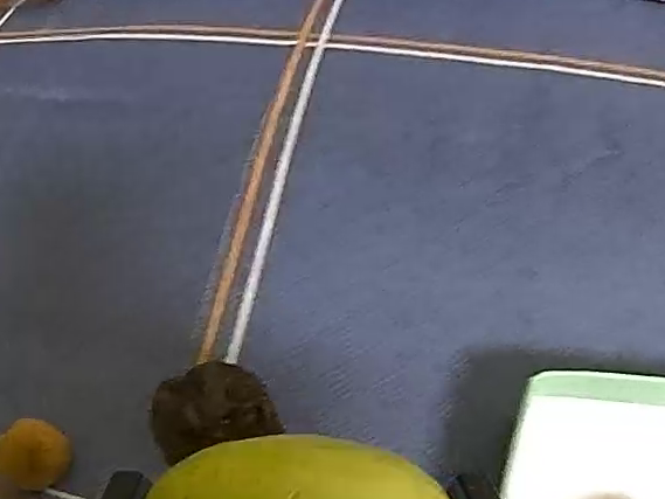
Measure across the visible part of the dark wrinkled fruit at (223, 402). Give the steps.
Physical size: about 3.7 cm
Opposite edges: (150, 424), (266, 390)
Size in pixels = sqrt((266 - 150)^2 + (424 - 390)^2) = 121 px
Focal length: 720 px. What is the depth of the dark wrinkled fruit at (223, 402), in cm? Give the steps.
Distance from the camera = focal length * physical size / size in pixels = 720 * 3.7 / 121 = 22.0 cm
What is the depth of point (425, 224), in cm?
26.3
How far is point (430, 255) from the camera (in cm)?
25.7
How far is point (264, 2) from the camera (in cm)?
35.3
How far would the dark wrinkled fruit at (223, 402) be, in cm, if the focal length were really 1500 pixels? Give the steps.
Distance from the camera = focal length * physical size / size in pixels = 1500 * 3.7 / 121 = 45.9 cm
